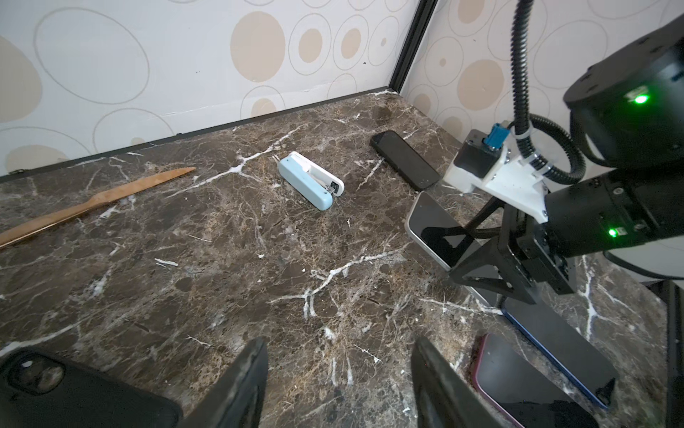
Q: Can you see whether the black case seen at 74,389 or the thin wooden knife seen at 96,200 is farther from the camera?
A: the thin wooden knife
Q: What's the camera's distance to the spot at pixel 134,104?
A: about 354 millimetres
Q: How far is it from the spot at pixel 202,253 over to the thin wooden knife seen at 96,200?
A: about 143 millimetres
Q: Give the depth of the spot at pixel 572,264 relative to the camera.
A: about 221 millimetres
Q: Which object has the greater depth, the spot at pixel 610,403 or the spot at pixel 99,303?
A: the spot at pixel 610,403
